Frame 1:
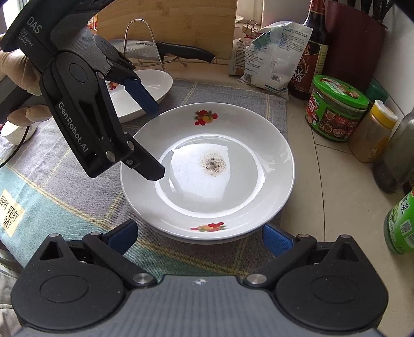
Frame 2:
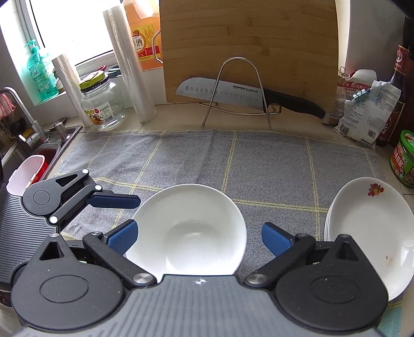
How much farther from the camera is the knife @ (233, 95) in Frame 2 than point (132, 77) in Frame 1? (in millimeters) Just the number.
161

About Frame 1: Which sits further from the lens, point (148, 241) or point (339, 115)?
point (339, 115)

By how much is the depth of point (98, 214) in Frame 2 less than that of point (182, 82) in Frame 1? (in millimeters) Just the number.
69

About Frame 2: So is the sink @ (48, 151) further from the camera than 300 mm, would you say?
yes

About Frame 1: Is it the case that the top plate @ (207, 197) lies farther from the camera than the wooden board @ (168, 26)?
no

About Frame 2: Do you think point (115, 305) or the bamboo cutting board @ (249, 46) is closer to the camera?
point (115, 305)

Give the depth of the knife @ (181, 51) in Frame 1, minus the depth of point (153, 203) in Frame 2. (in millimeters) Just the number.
122

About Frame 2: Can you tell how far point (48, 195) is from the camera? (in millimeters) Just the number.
136

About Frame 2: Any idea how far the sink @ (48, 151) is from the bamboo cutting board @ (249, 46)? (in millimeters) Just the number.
655

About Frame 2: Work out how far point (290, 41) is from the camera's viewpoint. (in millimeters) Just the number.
257

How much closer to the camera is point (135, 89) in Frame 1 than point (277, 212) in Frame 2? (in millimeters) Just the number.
63

